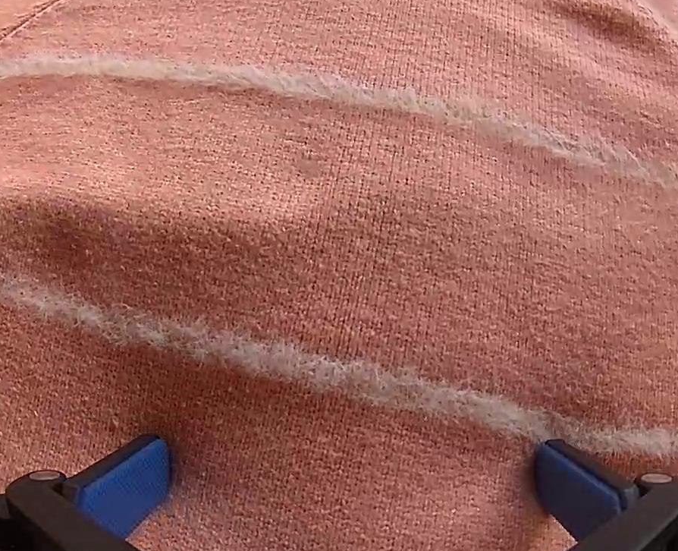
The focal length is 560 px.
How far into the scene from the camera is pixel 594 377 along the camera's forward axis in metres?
0.141

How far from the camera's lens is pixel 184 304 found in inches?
5.60

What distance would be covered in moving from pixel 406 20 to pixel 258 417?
0.148 meters

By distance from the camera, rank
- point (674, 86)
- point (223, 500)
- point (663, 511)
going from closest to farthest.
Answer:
point (663, 511) < point (223, 500) < point (674, 86)

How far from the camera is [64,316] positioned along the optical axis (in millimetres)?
141

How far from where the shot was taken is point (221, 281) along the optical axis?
145 millimetres

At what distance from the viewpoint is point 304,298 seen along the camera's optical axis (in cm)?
14.4

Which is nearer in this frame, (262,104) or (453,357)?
(453,357)

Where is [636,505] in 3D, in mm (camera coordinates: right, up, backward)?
(48, -36, -76)

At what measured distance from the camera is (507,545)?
0.124 m

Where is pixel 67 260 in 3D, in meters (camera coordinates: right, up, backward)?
(-0.076, 0.005, -0.146)

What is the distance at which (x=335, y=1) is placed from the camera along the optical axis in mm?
196

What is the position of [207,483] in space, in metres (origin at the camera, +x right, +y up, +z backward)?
(-0.032, -0.050, -0.128)

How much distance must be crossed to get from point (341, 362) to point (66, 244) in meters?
0.084

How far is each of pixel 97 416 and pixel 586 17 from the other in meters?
0.228

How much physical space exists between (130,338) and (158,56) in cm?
10.5

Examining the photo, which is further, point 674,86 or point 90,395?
point 674,86

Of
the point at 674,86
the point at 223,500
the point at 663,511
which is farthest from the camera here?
the point at 674,86

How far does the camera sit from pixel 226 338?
140mm

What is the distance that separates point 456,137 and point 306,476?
0.106 meters

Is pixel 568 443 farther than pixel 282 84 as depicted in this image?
No

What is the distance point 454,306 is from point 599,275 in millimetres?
48

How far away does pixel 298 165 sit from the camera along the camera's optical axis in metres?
0.160
